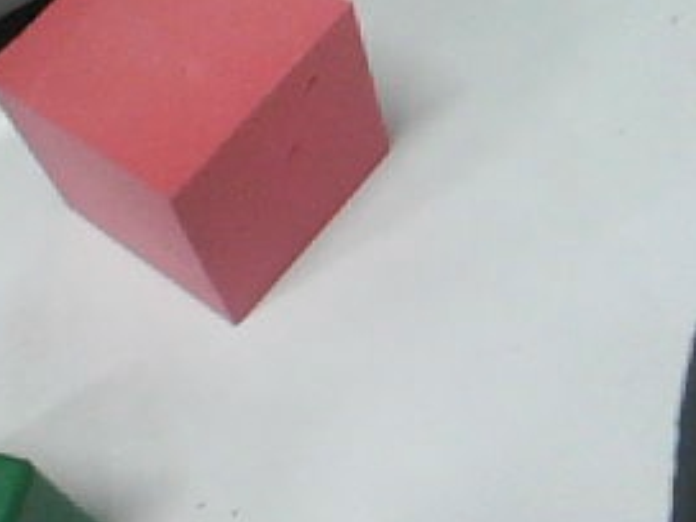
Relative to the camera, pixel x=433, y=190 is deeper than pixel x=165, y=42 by 41 mm.
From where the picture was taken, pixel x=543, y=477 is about 268 mm away.
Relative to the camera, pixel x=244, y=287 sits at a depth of 288 mm.
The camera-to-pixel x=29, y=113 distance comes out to 266 mm.
